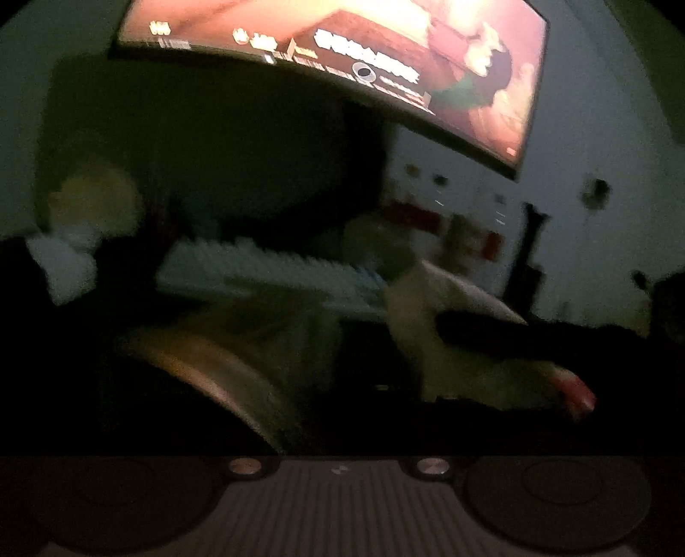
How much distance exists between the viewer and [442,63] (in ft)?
1.118

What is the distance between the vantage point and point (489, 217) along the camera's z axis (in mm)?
729

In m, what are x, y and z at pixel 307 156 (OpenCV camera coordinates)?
(-0.062, -0.278, 0.570)

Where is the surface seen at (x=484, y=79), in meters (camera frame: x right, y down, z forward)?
(0.224, -0.345, 0.377)

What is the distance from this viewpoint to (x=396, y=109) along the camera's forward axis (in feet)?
1.138

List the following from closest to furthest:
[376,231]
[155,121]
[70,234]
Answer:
[70,234]
[155,121]
[376,231]

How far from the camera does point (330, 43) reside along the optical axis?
0.930ft

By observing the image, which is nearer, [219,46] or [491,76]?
[219,46]

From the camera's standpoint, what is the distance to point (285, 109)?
1.701ft

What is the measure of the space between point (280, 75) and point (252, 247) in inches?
9.58

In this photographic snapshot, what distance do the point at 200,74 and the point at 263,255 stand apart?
1.267ft

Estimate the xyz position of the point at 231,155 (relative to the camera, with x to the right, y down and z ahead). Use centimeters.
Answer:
(-19.9, -26.9, 52.9)

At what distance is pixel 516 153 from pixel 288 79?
38.8 cm

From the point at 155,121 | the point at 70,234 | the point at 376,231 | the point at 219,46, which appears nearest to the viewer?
the point at 219,46

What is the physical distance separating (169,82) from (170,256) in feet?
1.239

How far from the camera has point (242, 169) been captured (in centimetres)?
54.5

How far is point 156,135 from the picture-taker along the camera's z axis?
47.2cm

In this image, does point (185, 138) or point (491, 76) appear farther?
point (185, 138)

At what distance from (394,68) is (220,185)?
0.372m

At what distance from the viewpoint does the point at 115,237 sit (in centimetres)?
38.5

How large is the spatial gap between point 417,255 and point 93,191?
2.100 feet

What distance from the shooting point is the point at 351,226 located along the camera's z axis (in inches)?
25.57

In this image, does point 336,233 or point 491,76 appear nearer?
point 491,76
